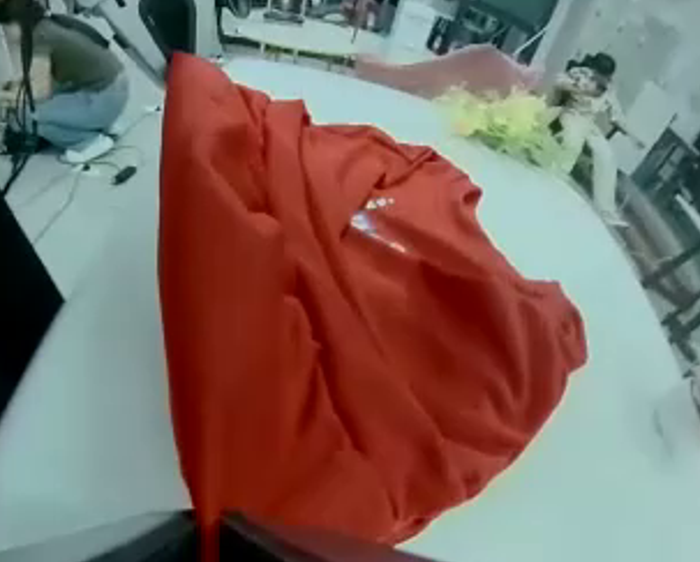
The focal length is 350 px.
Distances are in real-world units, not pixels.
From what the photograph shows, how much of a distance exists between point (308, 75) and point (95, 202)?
127.4cm

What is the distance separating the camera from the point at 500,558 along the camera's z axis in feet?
0.546

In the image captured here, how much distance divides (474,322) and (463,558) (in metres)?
0.149

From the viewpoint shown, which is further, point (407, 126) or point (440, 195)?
point (407, 126)

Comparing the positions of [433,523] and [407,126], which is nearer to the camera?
[433,523]

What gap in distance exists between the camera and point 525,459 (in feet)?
0.710

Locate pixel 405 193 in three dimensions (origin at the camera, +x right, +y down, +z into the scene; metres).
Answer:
(0.051, -0.079, 0.335)

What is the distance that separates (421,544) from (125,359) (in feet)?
0.628

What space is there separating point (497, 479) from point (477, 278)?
135 mm

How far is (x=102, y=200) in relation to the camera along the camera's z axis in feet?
4.298

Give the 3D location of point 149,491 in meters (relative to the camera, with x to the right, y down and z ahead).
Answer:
(-0.087, 0.098, 0.124)

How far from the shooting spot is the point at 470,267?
27.8cm

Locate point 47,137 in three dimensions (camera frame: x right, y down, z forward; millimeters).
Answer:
(-1437, -828, 1303)

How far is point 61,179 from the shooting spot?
132.2 cm

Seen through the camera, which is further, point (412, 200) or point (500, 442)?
point (412, 200)

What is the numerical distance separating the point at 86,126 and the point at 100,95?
17.2cm

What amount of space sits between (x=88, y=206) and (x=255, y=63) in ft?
3.944

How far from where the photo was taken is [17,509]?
8.9 cm

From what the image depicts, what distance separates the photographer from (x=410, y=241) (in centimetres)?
29.0

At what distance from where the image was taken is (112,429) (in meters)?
0.135

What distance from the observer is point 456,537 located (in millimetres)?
167

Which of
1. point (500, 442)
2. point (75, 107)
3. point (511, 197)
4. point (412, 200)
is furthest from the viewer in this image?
point (75, 107)

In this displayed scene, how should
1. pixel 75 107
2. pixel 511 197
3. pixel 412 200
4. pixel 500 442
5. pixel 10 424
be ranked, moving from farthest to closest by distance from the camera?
pixel 75 107 > pixel 511 197 > pixel 412 200 > pixel 500 442 > pixel 10 424
